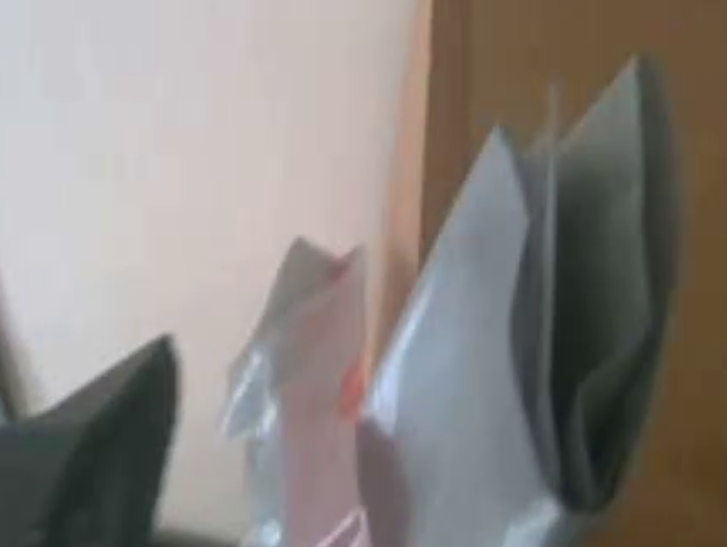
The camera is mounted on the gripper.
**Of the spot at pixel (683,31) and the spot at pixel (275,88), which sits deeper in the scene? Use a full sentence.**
When the spot at pixel (683,31) and the spot at pixel (275,88) are compared by camera distance, the farther is the spot at pixel (275,88).

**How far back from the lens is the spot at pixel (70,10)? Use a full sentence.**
Seen from the camera, the spot at pixel (70,10) lies at a depth of 40.4cm.

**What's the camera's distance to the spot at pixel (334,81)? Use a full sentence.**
From the viewpoint of this photo, the spot at pixel (334,81) is 41.2cm away.

